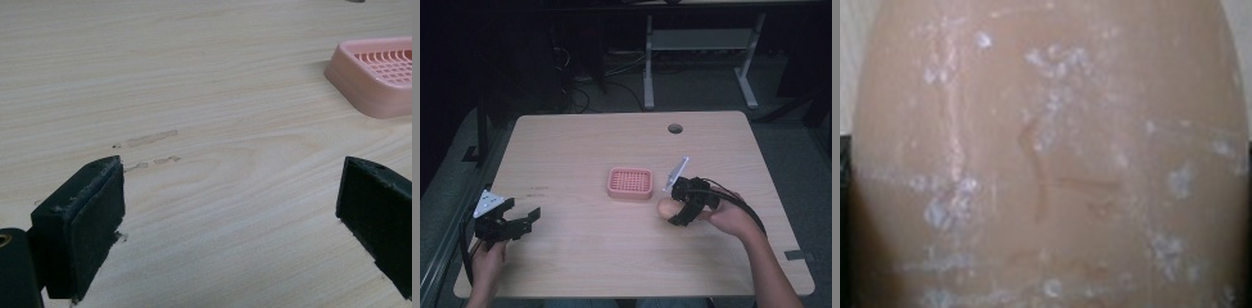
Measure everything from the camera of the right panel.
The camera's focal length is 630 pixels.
1. So how far is the point at <968, 251> from the point at <1155, 237> in meters? Round it. Digits only.
0.02
2. How much is the distance from the point at <872, 300> to the point at <1086, 168> in meters? Round it. Digits only.
0.03
3. Looking at this photo, what's the depth of the soap bar seen at <1048, 206> in meters? Round it. Digits only.
0.07
4. Distance of the point at <968, 251> from the lens in meters? Round it. Digits only.
0.07
5. Estimate depth: the point at <1080, 142>. Give it in meters. Round it. Digits only.
0.07
6. camera to the point at <872, 300> distance pls
Give it in meters. Round it. Digits only.
0.08
7. Estimate the true distance between the soap bar seen at <1048, 206> and the point at <973, 266>. Give it in meters. Round it. Digits only.
0.01
8. does the camera sit more than 0.05 metres from the point at <1155, 237>
(yes/no)
Yes
